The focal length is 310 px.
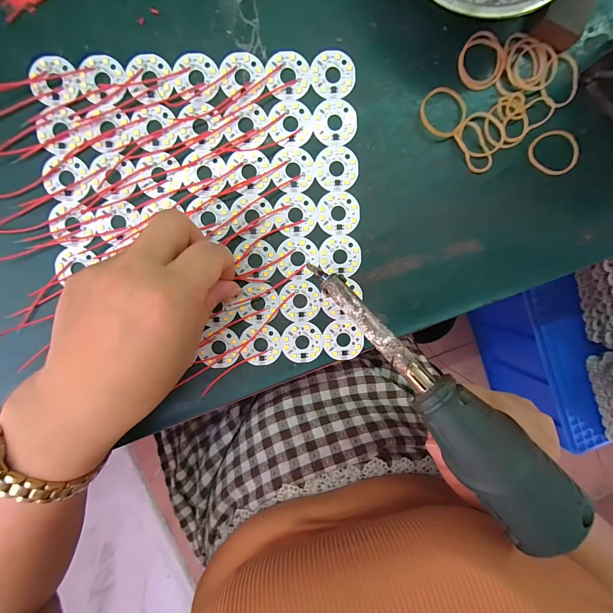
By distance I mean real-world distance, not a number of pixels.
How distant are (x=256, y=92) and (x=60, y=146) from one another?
136mm

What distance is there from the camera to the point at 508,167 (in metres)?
0.22

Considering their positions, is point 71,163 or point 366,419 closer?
point 71,163

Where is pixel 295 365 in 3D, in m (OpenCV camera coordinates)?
(-0.008, 0.045, 0.229)

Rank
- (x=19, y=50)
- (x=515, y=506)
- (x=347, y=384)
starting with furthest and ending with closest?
(x=347, y=384)
(x=19, y=50)
(x=515, y=506)

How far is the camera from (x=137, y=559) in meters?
0.80

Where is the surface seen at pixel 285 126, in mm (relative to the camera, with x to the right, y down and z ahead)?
(-15, -125, 211)

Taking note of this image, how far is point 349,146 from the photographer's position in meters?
0.21

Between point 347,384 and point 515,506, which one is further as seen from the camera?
point 347,384

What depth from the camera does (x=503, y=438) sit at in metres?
0.15

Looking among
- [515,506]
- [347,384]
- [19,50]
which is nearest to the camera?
[515,506]

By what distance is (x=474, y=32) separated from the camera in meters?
0.21

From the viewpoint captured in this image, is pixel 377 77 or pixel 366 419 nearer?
pixel 377 77

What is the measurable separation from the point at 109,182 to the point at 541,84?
309 millimetres

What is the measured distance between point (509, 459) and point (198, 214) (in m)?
0.23

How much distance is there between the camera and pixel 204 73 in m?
0.20

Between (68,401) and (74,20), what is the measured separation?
24.1cm

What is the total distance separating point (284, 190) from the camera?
21.6 centimetres

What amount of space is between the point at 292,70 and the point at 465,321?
1.01 m

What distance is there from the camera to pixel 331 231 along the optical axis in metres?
0.22

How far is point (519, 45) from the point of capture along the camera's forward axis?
0.21 metres

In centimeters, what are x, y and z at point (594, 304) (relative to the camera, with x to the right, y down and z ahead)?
(66.3, -0.5, 70.3)

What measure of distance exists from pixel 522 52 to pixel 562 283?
2.301 ft
